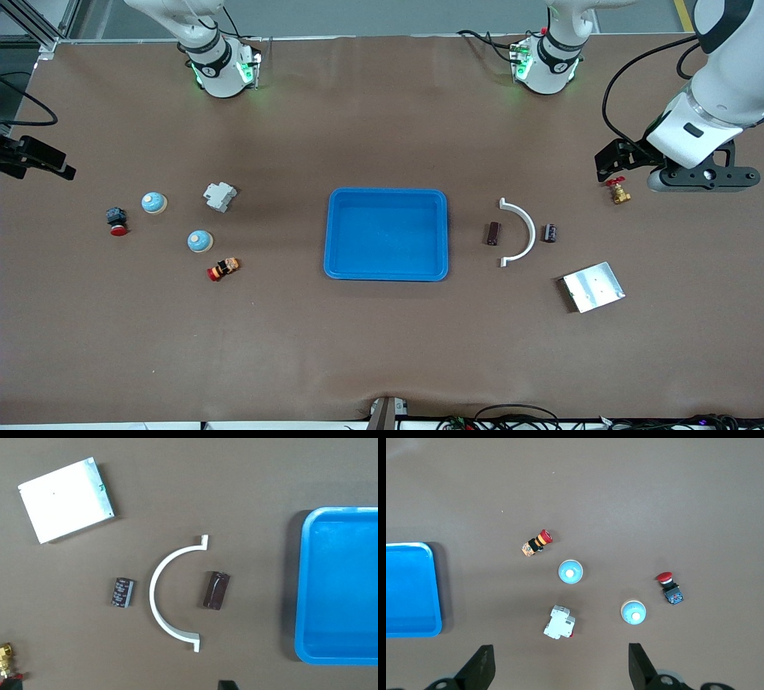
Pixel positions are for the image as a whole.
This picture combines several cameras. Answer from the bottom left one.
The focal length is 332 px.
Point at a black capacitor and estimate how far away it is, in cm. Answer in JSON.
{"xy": [122, 592], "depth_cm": 55.5}
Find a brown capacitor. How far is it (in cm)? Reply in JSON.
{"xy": [216, 590], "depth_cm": 55.1}
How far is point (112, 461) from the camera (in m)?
0.555
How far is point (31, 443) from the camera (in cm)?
55.5
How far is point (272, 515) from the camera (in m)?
0.558
